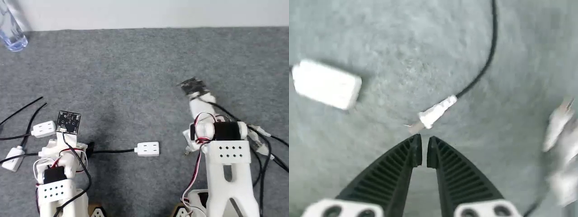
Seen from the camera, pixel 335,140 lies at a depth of 20 cm.
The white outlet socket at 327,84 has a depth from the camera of 17 cm.
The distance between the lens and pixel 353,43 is 19 cm.
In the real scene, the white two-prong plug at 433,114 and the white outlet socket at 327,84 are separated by 10 cm, point to point.
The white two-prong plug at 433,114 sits 21 cm from the camera.
